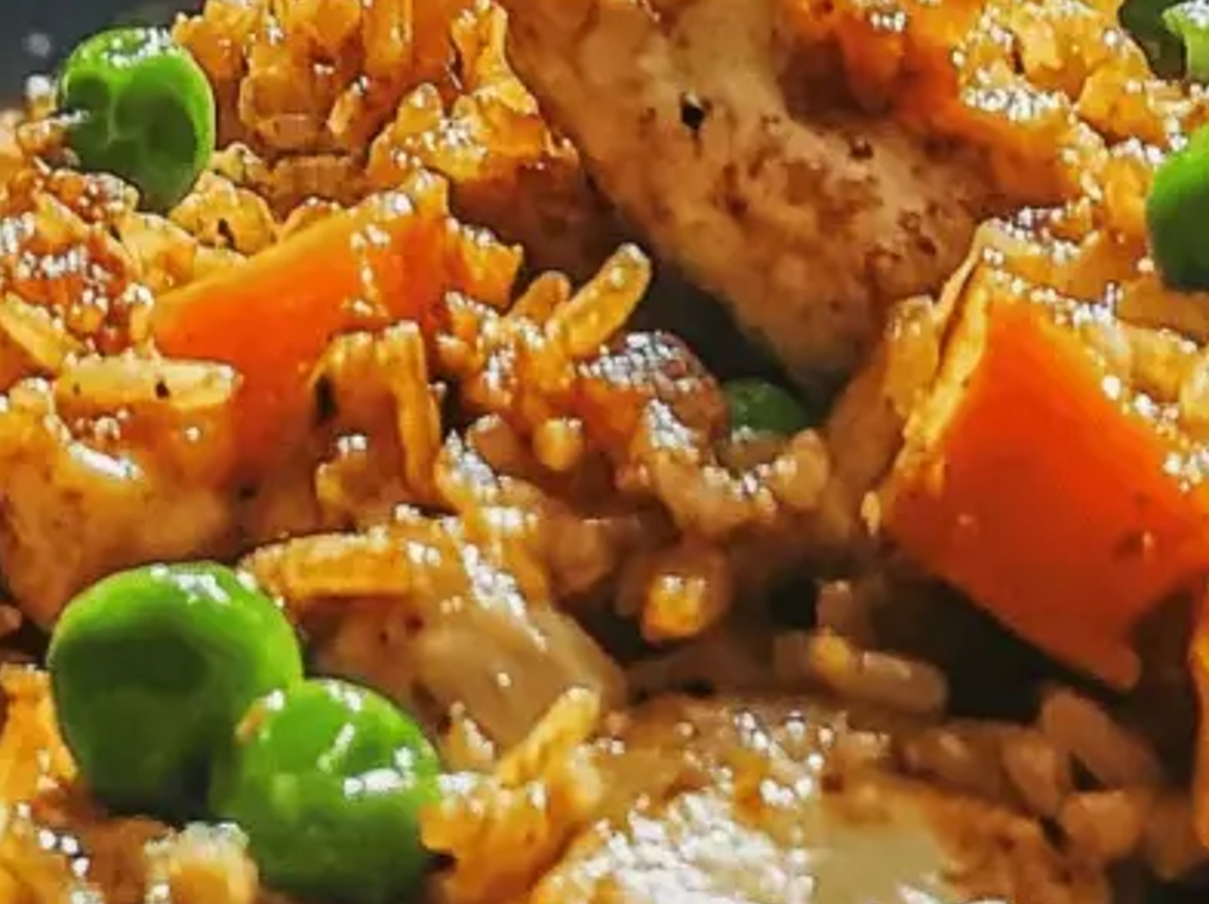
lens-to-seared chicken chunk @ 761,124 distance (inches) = 8.4
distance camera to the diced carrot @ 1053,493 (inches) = 7.8
